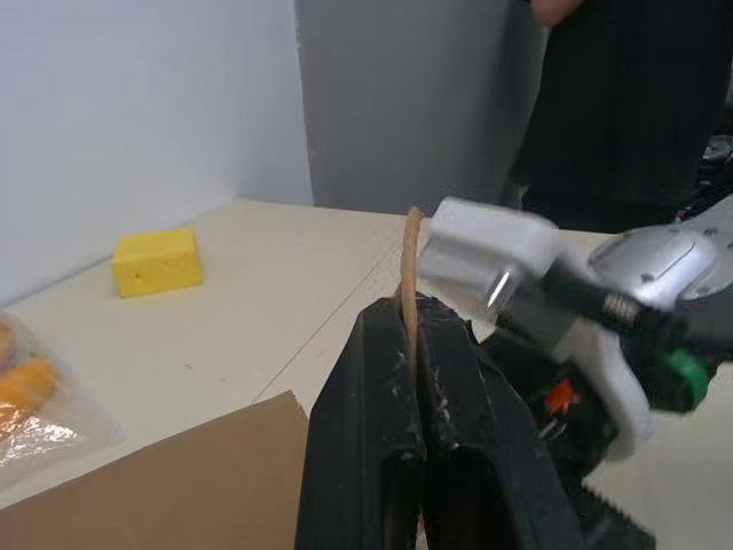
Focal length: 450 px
Can you estimate how far point <485, 254> is from point <597, 163>? I need it in inches.
36.9in.
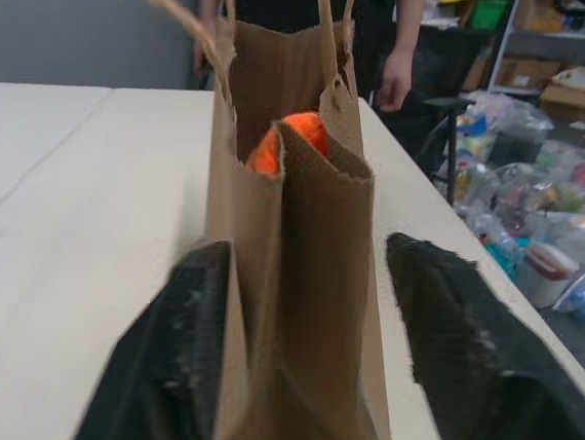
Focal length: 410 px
Can you estimate how far point <310, 277> is from point <261, 244>? I need it in inches.
0.6in.
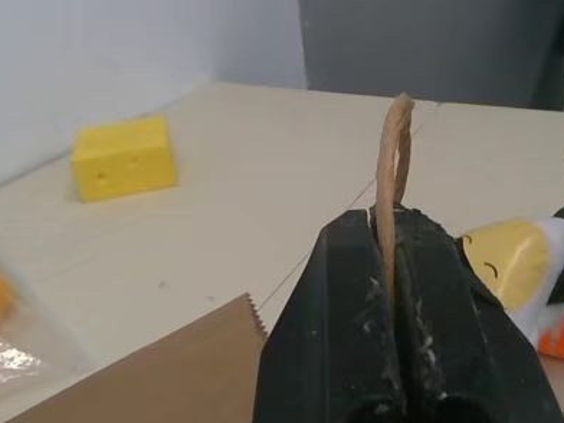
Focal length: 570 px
Can you estimate how far point <226, 284> is from point <409, 238>? I need it in inches.
15.1in.
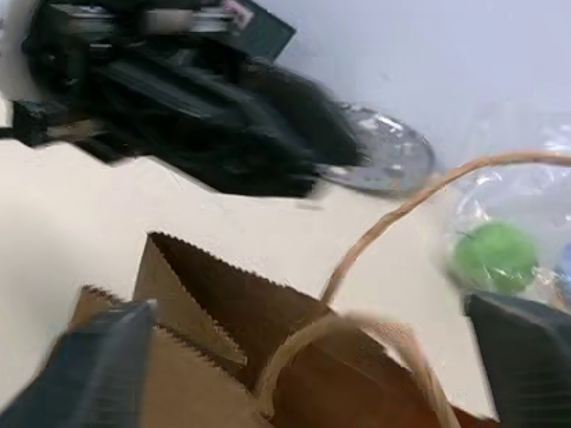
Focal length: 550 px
Can you estimate how far point <294, 180> is from point <208, 112>? I need it in inches.
1.2in.
